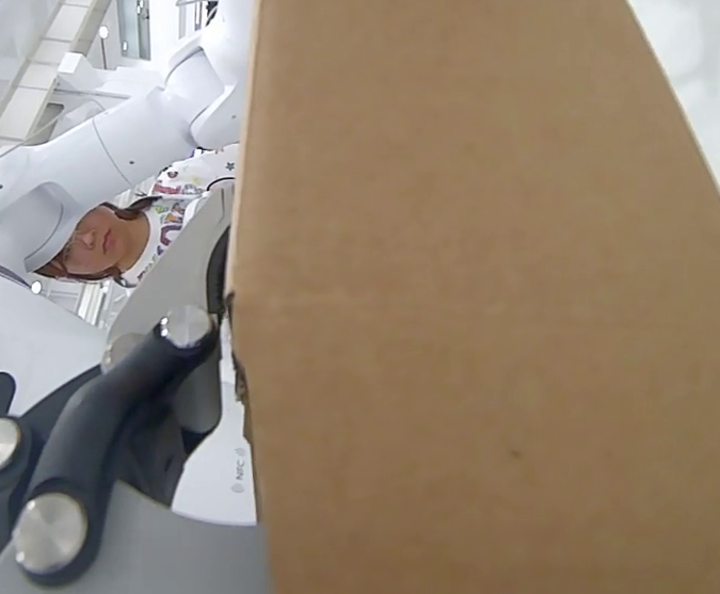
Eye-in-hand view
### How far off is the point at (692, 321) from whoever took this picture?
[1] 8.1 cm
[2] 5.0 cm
[1]

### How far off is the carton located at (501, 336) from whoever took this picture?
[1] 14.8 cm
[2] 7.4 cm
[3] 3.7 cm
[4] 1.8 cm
[2]

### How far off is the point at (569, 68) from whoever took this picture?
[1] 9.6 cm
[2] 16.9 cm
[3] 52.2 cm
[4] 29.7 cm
[1]

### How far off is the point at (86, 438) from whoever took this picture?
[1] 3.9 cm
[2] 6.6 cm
[2]

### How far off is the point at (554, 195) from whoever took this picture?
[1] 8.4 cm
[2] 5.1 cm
[1]

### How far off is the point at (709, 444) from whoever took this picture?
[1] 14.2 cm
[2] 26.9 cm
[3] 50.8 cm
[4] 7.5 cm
[4]

